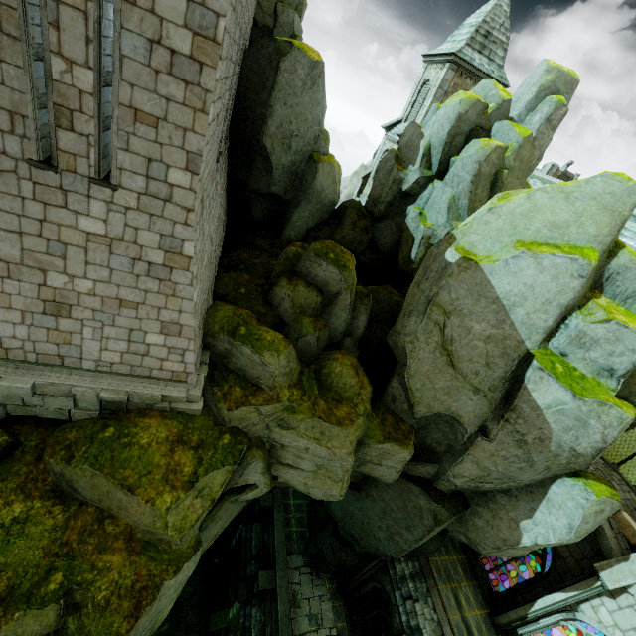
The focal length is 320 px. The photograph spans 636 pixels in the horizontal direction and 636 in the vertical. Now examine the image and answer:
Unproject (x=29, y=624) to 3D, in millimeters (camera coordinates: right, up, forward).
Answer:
(-5011, -5321, 5520)

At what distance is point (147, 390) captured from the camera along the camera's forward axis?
829 centimetres

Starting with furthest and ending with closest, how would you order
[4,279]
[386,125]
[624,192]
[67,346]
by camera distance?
[386,125] → [624,192] → [67,346] → [4,279]

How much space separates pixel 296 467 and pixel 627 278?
37.4 feet

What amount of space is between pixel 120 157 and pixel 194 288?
2.93 m

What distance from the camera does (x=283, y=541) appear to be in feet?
66.3

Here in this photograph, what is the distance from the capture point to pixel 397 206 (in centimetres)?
1792

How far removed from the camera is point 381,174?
18.0 meters

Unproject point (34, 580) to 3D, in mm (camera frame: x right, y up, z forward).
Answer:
(-5210, -4827, 5840)

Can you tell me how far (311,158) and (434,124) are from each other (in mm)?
6462

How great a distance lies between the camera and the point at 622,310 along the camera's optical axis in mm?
9195

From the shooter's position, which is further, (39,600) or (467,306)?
(467,306)

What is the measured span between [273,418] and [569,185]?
11301 mm

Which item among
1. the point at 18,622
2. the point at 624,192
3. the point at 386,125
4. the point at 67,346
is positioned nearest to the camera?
the point at 18,622

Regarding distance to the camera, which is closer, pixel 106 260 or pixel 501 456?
pixel 106 260

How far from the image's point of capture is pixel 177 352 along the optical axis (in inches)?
324

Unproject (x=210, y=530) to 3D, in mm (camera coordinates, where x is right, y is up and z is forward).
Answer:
(-3089, -6078, 9109)

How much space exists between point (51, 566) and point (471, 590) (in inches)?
699

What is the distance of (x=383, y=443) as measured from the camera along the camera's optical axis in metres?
10.8

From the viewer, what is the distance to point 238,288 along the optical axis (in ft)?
41.0

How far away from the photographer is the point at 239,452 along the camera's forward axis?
340 inches

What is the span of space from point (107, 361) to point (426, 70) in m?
33.7

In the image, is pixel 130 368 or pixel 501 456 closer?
pixel 130 368
